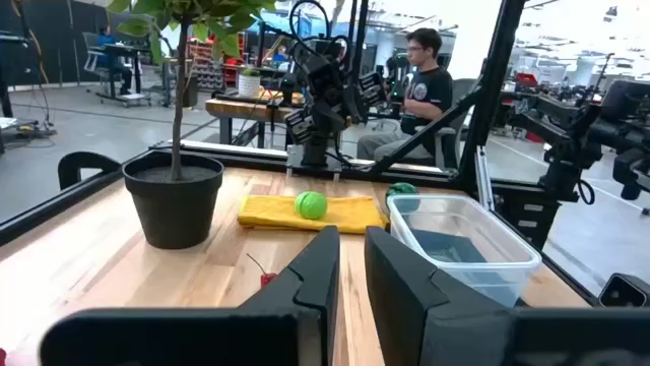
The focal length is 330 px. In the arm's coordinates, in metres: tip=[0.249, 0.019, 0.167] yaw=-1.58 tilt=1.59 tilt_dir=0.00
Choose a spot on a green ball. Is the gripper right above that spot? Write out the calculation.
Green ball: pixel (310, 204)
Going straight down, the gripper lands: below the image
Offset right in the image ≈ -0.024 m
Offset up in the image ≈ 0.396 m
Image right, in the arm's axes = (cos(yaw), sin(yaw)) = (cos(-1.58), sin(-1.58)) = (-0.009, -1.000)
Image up, in the arm's axes = (-sin(yaw), cos(yaw)) = (1.000, -0.009)
Move = offset right · image right + offset up · image up = -0.024 · (-0.009, -1.000) + 0.396 · (1.000, -0.009) = (0.396, 0.020) m
New position = tip + move = (0.249, 0.019) + (0.396, 0.020) = (0.645, 0.039) m
Distance to move = √(0.396² + 0.020²) = 0.397 m
Lined up (within 0.02 m)? 0.397 ≥ 0.02, so no
